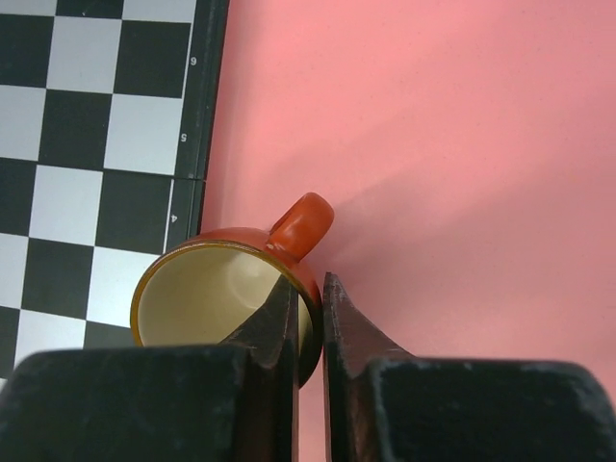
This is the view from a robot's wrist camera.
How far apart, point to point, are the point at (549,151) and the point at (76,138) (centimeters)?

21.9 centimeters

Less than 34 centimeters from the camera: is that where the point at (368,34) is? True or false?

True

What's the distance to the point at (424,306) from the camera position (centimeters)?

17.4 centimeters

